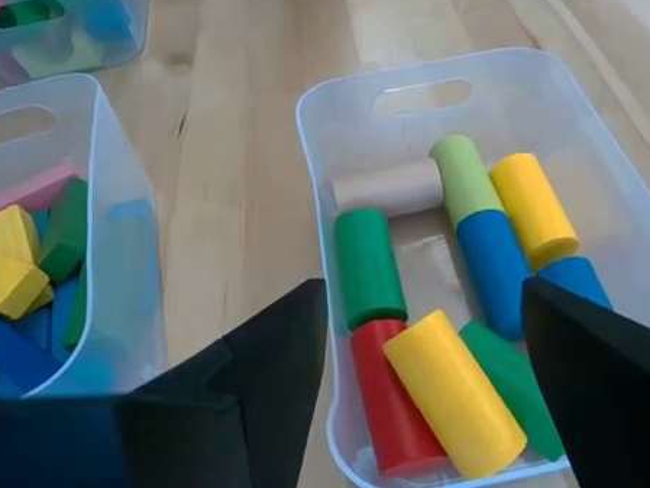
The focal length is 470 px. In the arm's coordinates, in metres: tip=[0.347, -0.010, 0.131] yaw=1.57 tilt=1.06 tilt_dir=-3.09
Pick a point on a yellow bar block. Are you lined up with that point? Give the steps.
Yellow bar block: at (458, 401)
Spot straight below the gripper: (430, 440)
Error right in the picture ~ 0.012 m
Error up in the picture ~ 0.009 m
Picture right, in the arm's axes = (cos(yaw), sin(yaw)) = (cos(1.57), sin(1.57)) = (0.001, 1.000)
Picture up, in the arm's axes = (-sin(yaw), cos(yaw)) = (-1.000, 0.001)
Move = error right * picture right + error up * picture up = 0.012 * (0.001, 1.000) + 0.009 * (-1.000, 0.001) = (-0.009, 0.012) m
New position = tip + move = (0.347, -0.010) + (-0.009, 0.012) = (0.338, 0.002) m
Distance to move = sqrt((-0.009)**2 + 0.012**2) = 0.015 m
Lined up (within 0.02 m)? 0.015 < 0.02, so yes
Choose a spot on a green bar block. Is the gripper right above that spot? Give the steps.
Green bar block: at (503, 361)
Spot straight below the gripper: (430, 440)
Error right in the picture ~ 0.033 m
Error up in the picture ~ 0.032 m
Picture right, in the arm's axes = (cos(yaw), sin(yaw)) = (cos(1.57), sin(1.57)) = (0.001, 1.000)
Picture up, in the arm's axes = (-sin(yaw), cos(yaw)) = (-1.000, 0.001)
Move = error right * picture right + error up * picture up = 0.033 * (0.001, 1.000) + 0.032 * (-1.000, 0.001) = (-0.032, 0.033) m
New position = tip + move = (0.347, -0.010) + (-0.032, 0.033) = (0.315, 0.023) m
Distance to move = sqrt((-0.032)**2 + 0.033**2) = 0.046 m
Lined up (within 0.02 m)? 0.046 >= 0.02, so no
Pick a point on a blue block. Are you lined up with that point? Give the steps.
Blue block: at (494, 257)
Spot straight below the gripper: (430, 440)
Error right in the picture ~ 0.038 m
Error up in the picture ~ 0.085 m
Picture right, in the arm's axes = (cos(yaw), sin(yaw)) = (cos(1.57), sin(1.57)) = (0.001, 1.000)
Picture up, in the arm's axes = (-sin(yaw), cos(yaw)) = (-1.000, 0.001)
Move = error right * picture right + error up * picture up = 0.038 * (0.001, 1.000) + 0.085 * (-1.000, 0.001) = (-0.085, 0.038) m
New position = tip + move = (0.347, -0.010) + (-0.085, 0.038) = (0.262, 0.028) m
Distance to move = sqrt((-0.085)**2 + 0.038**2) = 0.093 m
Lined up (within 0.02 m)? 0.093 >= 0.02, so no
